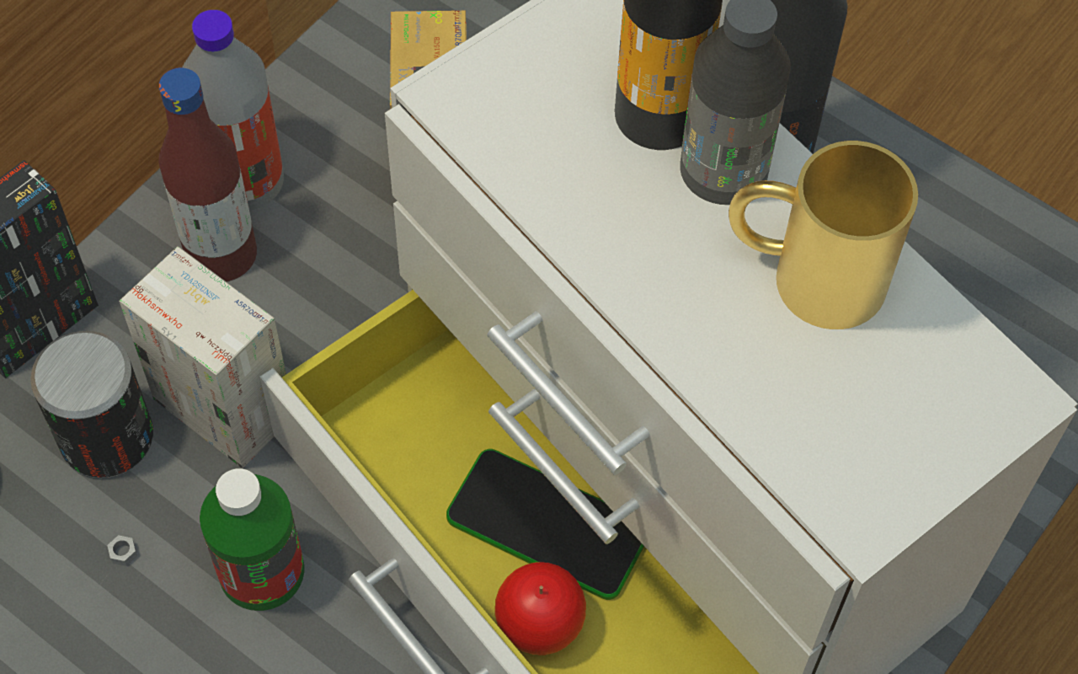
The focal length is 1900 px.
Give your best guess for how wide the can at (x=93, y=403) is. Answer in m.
0.07
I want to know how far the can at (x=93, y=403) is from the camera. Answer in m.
1.40
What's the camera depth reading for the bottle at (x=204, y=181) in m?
1.45
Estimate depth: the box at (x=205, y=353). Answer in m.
1.36
